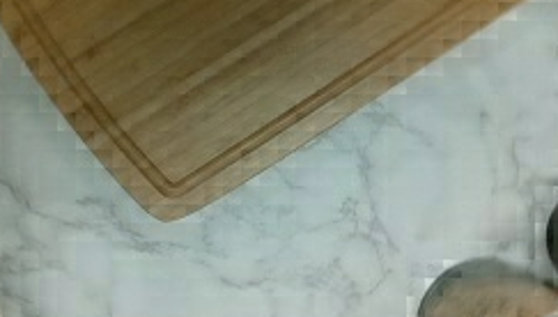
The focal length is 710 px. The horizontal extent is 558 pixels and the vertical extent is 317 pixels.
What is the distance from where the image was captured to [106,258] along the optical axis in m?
0.481

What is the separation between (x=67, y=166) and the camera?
1.566 ft

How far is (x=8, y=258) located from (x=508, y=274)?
0.324 meters

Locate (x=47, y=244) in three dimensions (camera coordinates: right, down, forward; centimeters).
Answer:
(-15.7, 5.8, 48.0)

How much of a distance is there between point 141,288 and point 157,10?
18.7 cm

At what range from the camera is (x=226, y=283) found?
1.588 ft

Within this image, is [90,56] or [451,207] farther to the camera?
[451,207]

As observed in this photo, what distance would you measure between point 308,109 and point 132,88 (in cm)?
11.7

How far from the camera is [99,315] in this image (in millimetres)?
483

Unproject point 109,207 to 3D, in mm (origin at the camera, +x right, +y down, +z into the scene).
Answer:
(-115, 34, 480)

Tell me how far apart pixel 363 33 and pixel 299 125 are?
73 mm

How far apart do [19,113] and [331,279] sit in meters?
0.239

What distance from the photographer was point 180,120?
1.508 ft

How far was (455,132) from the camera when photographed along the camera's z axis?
481 millimetres

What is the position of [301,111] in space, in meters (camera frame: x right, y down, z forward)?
(0.015, -0.031, 0.464)

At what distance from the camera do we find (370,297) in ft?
1.596

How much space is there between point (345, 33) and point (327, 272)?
0.160 meters

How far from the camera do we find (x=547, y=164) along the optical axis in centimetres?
48.6

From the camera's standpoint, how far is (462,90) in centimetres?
47.9
